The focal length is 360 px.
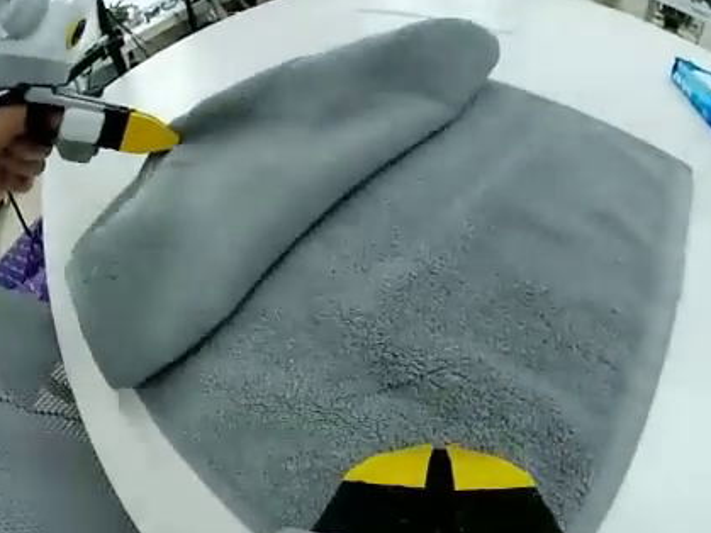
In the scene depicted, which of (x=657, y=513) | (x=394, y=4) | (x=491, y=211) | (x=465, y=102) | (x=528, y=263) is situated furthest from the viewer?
(x=394, y=4)

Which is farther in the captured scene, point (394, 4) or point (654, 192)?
point (394, 4)

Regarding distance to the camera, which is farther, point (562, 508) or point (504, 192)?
point (504, 192)

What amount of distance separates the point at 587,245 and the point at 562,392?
8.1 cm

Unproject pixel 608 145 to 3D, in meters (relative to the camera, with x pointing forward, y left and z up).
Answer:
(0.202, -0.178, 0.092)

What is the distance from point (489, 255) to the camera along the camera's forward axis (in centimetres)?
15.5

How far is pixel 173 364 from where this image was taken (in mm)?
144

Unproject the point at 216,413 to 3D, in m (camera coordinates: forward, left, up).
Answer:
(0.124, 0.056, -0.055)

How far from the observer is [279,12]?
24.40 inches

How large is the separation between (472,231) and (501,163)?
2.43 inches

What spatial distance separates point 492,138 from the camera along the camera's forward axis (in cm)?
21.2

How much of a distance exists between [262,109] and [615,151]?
24.4 cm

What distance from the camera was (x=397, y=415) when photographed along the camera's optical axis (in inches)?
4.76

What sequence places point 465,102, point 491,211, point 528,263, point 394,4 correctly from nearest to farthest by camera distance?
point 528,263
point 491,211
point 465,102
point 394,4

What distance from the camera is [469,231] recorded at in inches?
6.51

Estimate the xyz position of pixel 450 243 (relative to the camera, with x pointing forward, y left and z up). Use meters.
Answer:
(0.163, -0.044, 0.011)

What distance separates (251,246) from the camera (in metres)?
0.158

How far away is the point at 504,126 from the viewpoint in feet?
0.724

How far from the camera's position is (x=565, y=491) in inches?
3.58

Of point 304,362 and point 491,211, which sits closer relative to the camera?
point 304,362

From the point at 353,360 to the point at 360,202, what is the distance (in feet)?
0.286

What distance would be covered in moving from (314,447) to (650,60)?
62.3cm

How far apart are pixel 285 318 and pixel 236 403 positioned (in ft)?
0.139
